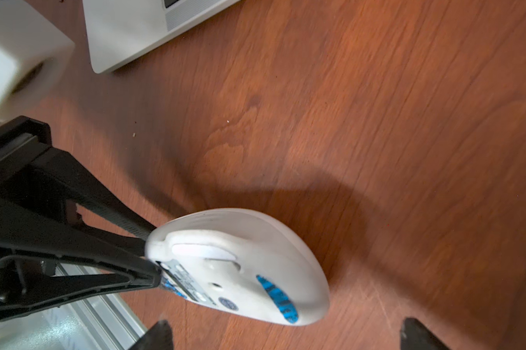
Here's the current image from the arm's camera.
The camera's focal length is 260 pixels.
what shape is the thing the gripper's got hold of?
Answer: it's a rounded oval shape.
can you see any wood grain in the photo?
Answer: yes, you can
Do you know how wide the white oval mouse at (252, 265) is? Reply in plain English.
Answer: I'd put it at 5.4 centimetres.
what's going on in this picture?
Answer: a black gripper is holding a white computer mouse on its side over a reddish-brown wooden surface, with the corner of something silver near the top.
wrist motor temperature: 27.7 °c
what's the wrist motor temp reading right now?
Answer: 27.7 °c
